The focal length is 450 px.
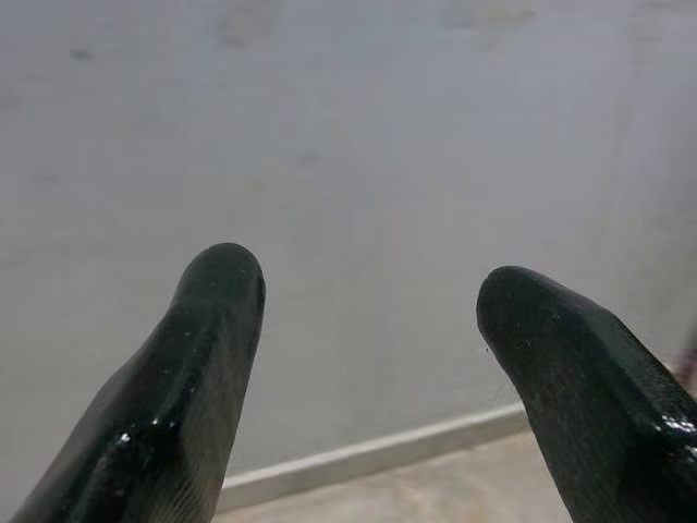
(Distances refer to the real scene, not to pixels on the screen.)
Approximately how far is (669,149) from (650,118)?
0.206 feet

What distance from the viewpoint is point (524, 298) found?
9.0 cm

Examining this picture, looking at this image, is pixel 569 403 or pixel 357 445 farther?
pixel 357 445

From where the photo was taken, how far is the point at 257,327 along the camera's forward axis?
0.322ft

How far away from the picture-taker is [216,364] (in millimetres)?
67

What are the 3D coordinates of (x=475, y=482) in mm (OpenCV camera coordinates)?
(238, 428, 858)

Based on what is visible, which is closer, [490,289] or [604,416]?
[604,416]

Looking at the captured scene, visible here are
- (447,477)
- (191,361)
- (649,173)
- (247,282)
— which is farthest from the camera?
(447,477)

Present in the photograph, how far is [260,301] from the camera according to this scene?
100 mm

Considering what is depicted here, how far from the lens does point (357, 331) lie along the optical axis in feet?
2.330

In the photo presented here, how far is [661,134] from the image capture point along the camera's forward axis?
0.699m

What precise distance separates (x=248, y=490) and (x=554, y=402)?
0.847 metres

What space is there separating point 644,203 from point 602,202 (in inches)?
2.98

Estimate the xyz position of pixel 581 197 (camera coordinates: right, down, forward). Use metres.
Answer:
(0.367, -0.101, 0.710)

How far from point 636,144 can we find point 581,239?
0.168 meters

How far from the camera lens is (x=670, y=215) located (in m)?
0.744

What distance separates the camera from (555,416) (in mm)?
75

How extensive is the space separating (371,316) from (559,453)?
633 mm

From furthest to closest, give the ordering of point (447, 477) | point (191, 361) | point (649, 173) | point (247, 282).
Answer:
1. point (447, 477)
2. point (649, 173)
3. point (247, 282)
4. point (191, 361)

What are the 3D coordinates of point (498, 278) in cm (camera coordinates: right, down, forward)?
(3.4, 0.4, 10.2)

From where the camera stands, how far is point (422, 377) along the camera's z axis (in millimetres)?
774

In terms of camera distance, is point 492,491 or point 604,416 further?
point 492,491
